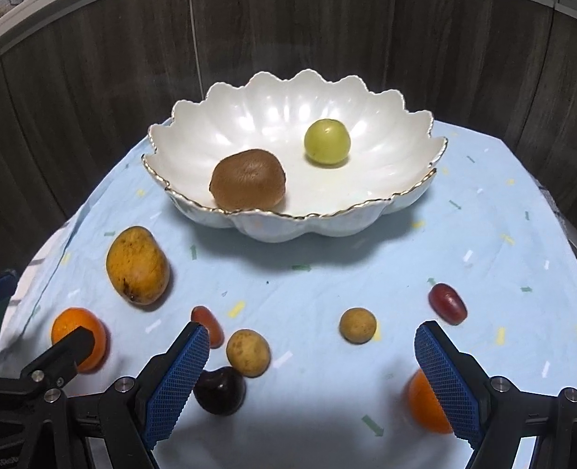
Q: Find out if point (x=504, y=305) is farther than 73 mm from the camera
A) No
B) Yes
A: B
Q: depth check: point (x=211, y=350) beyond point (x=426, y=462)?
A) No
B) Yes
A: B
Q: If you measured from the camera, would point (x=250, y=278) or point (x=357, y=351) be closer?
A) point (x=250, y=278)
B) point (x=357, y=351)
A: B
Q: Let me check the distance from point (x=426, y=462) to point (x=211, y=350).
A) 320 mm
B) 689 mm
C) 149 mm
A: C
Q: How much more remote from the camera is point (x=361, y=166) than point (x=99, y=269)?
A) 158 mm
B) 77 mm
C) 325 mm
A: B
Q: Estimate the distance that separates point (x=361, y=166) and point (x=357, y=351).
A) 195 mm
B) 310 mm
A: A
